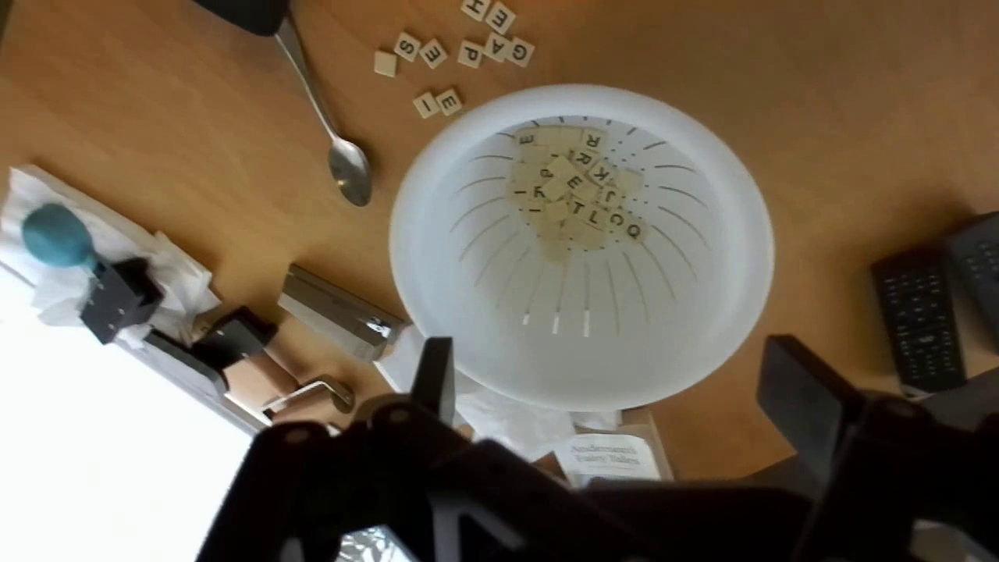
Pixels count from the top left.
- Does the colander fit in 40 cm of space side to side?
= yes
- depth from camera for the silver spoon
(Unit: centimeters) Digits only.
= 55.1
